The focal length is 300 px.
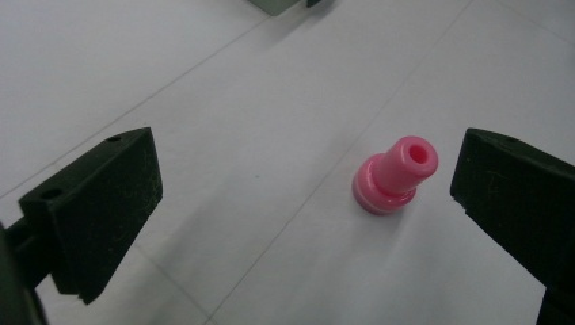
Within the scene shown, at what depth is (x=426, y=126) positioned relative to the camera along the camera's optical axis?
0.17 meters

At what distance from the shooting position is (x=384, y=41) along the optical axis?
0.19m

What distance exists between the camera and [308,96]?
0.16 meters

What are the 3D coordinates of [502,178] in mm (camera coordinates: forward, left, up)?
(72, -53, -4)

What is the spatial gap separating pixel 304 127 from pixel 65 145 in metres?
0.11

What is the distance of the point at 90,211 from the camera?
0.198 feet

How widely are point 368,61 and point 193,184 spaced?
0.418 ft

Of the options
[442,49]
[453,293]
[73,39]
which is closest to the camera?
[453,293]

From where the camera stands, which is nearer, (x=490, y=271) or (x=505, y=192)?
(x=505, y=192)

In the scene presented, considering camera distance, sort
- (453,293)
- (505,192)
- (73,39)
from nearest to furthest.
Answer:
(505,192) → (453,293) → (73,39)

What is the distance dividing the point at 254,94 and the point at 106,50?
8.2 cm

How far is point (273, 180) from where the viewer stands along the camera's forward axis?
136 mm

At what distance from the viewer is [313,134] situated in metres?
0.15

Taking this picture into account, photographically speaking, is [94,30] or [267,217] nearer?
[267,217]

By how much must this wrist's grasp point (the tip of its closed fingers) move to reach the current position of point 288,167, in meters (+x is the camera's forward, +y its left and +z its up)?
(0.032, 0.004, -0.007)

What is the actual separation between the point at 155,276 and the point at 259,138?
0.243 feet

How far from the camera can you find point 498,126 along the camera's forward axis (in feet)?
0.57

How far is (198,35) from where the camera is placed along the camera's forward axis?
16.9cm

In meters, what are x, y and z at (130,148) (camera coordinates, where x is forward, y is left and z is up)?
(0.075, 0.040, 0.004)

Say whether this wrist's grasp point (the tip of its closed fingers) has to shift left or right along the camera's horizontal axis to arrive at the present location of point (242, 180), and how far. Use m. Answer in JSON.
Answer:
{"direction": "left", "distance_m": 0.025}

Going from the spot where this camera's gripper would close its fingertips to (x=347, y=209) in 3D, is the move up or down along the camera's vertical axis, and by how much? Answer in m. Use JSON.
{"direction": "down", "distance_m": 0.026}

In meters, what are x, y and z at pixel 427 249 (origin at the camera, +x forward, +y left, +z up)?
(0.132, -0.063, -0.039)

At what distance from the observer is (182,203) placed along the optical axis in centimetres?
12.5

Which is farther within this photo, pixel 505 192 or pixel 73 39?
pixel 73 39

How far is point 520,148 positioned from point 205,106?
12.7 centimetres

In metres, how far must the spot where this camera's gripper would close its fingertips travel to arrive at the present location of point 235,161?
0.04

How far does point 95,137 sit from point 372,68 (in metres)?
0.15
